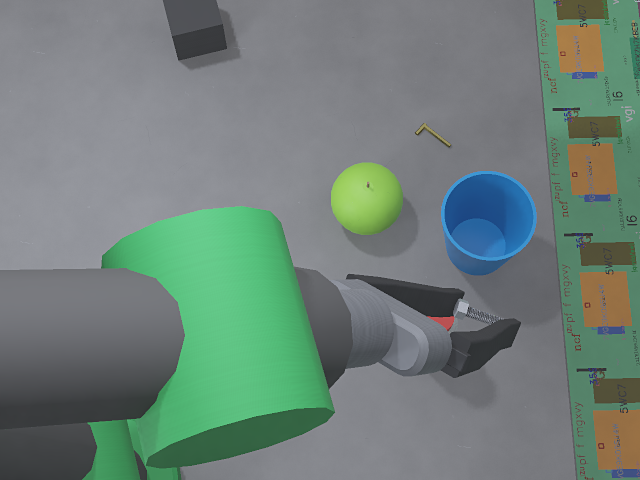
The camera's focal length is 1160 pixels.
depth of the bolt at pixel (473, 313)
Answer: The bolt at pixel (473, 313) sits about 822 mm away.
1000 mm — is the surface at (627, 115) closer than that to the camera?
Answer: no
How much distance lies between the surface at (349, 219) and the block at pixel (195, 27), point to point?
Answer: That's roughly 252 mm.
Compare the depth of the surface at (119, 254) and the surface at (31, 141). Which is farther?
Answer: The surface at (31, 141).
Identify whichever of the cup at pixel (486, 221) and the surface at (562, 205) lies farther from the camera.
Answer: I'd go with the surface at (562, 205).
How far away from the viewer does the surface at (349, 219) sit?
Answer: The depth is 1095 mm.
Calculate the distance from the bolt at pixel (473, 313) to the cup at pixel (486, 221).
Answer: Roughly 329 mm in a straight line.
